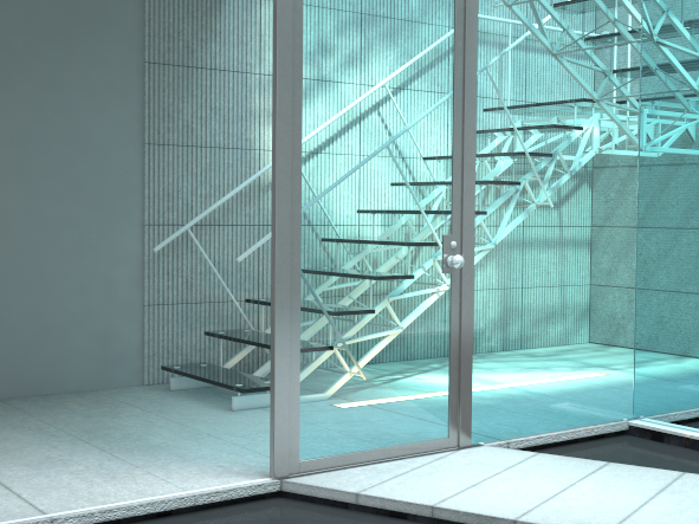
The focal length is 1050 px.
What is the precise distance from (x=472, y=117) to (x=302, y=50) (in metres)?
0.77

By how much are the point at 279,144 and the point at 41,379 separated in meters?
2.24

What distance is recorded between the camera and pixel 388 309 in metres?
3.72

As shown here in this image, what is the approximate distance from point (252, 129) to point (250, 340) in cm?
122

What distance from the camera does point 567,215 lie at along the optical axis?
4.22m

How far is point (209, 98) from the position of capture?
5.47 metres

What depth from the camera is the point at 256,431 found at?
425cm

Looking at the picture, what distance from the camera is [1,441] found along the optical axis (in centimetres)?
404

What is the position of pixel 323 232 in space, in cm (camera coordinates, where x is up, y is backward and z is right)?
(10, -355, -9)

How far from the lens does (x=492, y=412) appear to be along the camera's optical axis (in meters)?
4.03

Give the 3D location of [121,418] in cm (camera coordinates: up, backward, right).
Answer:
(-66, -450, -97)

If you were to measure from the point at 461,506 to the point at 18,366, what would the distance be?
8.67 ft

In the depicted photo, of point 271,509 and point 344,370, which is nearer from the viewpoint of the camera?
point 271,509

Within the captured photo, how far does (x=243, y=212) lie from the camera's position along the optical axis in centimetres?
561

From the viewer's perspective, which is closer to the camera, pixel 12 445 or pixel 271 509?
pixel 271 509

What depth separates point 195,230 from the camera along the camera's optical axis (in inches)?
215

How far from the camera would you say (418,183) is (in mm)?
3774

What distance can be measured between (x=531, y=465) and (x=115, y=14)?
9.92 ft

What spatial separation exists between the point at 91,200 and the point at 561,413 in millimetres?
2472

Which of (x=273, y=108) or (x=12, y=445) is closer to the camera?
(x=273, y=108)

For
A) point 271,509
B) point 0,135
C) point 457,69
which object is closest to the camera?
point 271,509

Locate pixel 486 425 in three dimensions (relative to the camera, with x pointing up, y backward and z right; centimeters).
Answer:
(-63, -401, 53)

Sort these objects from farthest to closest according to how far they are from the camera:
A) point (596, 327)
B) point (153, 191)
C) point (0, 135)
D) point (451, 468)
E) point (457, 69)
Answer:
point (153, 191) > point (0, 135) > point (596, 327) > point (457, 69) > point (451, 468)
